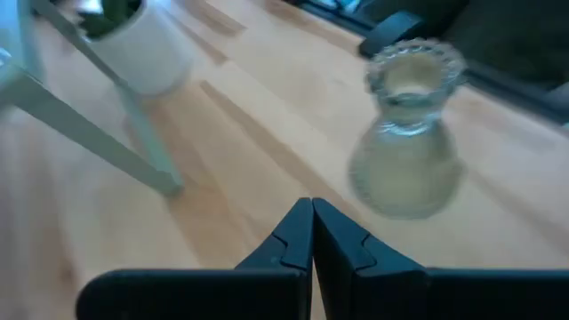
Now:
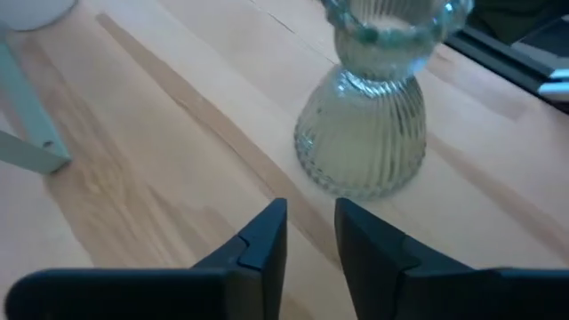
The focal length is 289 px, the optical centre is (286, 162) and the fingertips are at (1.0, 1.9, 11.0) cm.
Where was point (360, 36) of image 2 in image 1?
[386, 101]
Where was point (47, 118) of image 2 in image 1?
[167, 156]
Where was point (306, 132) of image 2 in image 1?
[358, 165]
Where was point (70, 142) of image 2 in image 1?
[183, 174]
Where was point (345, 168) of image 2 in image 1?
[390, 191]
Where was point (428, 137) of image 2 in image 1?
[464, 169]
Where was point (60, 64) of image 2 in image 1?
[175, 119]
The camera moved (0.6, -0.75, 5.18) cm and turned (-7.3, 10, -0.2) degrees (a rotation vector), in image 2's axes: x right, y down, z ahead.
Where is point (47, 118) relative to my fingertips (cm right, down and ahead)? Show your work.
Match in image 1: (167, 156)
Lens distortion: small
With the camera's turn undone = (167, 156) rotated by (7.3, -10, 0.2) degrees = (101, 116)
Shift in x = 101 - 47 = 54 px
Pixels from centre = 101 - 286 = -185 px
Depth = (focal length * move right - pixels from centre * move ahead) / shift = (289 * 0.6 - (-185) * 5.18) / 54 = (173.4 - (-958.3)) / 54 = 1131.7 / 54 = 21.0 cm
Right of the camera ≈ -17.6 cm
Down from the camera ≈ -3.2 cm
From the fingertips = (right, down, depth) - fingertips = (-17.6, -3.2, 21.0) - (1.0, 1.9, 11.0) = (-18.6, -5.1, 10.0) cm
Between the fingers? no
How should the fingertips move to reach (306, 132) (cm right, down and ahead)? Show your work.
Match in image 1: (358, 165)
Lens distortion: small
With the camera's turn undone = (358, 165) rotated by (7.3, -10, 0.2) degrees = (306, 129)
Shift in y = 129 - 132 = -3 px, too small to triangulate
Estimated depth ≈ 16.5 cm
Right of the camera = (x - centre x) * depth / focal length = (306 - 286) * 16.5 / 289 = 1.1 cm
Down from the camera = (y - centre y) * depth / focal length = (132 - 162) * 16.5 / 289 = -1.7 cm
From the fingertips = (right, down, depth) - fingertips = (1.1, -1.7, 16.5) - (1.0, 1.9, 11.0) = (0.1, -3.6, 5.5) cm
Between the fingers? no
